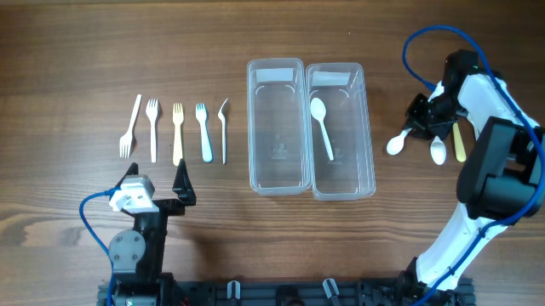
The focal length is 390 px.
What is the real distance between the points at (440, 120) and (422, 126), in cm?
4.8
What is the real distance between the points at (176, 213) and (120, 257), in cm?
15.5
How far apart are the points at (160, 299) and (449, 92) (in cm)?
63.0
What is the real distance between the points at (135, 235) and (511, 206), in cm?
53.7
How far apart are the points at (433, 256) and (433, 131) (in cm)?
30.6
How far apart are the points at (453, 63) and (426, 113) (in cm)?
11.4
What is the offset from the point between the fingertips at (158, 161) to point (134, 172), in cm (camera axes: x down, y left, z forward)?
2.2, 4.9, 0.4
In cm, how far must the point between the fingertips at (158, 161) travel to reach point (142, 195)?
8.4
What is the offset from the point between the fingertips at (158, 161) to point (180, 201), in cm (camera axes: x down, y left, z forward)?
7.4, -4.9, -2.6
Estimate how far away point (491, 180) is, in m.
0.52
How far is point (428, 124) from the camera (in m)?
0.84
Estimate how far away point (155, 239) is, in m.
0.67
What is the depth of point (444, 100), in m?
0.78
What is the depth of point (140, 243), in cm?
59.0
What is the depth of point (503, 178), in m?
0.52
